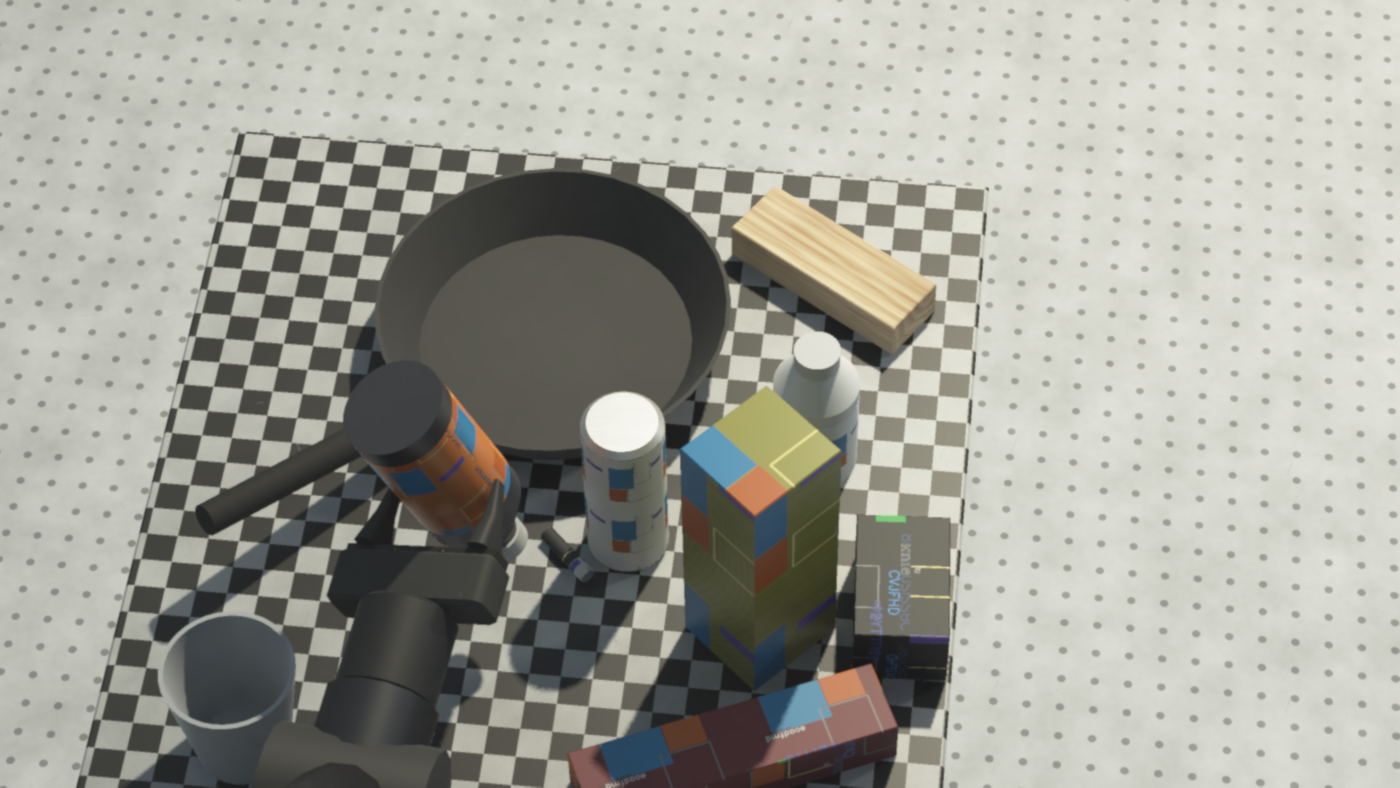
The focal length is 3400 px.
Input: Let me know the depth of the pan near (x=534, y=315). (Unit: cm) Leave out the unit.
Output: 233
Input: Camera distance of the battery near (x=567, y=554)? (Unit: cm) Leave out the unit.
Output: 221
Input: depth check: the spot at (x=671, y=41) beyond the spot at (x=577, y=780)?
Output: yes
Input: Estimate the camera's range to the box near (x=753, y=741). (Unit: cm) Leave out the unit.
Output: 209
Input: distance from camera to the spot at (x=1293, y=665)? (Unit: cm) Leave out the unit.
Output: 292
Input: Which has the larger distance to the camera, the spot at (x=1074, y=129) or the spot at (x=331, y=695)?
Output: spot at (x=1074, y=129)
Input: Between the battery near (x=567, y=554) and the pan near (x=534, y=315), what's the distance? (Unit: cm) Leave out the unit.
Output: 20
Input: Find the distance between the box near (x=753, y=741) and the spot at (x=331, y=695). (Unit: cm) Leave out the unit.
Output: 28
